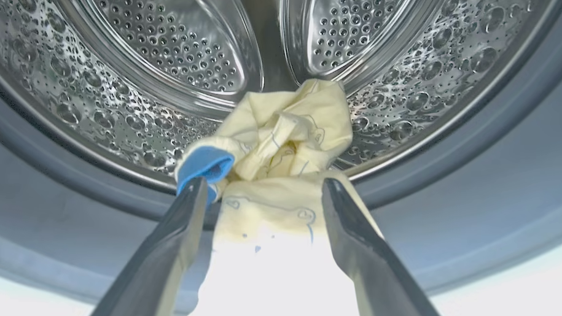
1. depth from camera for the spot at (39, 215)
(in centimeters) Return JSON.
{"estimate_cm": 14.5}
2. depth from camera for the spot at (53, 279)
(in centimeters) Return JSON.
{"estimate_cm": 13.6}
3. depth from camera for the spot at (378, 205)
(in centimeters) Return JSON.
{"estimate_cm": 19.0}
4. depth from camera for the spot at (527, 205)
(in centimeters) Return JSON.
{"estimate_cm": 13.1}
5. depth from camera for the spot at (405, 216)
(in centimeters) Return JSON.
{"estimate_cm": 17.2}
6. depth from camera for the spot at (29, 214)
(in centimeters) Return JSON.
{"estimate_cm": 14.1}
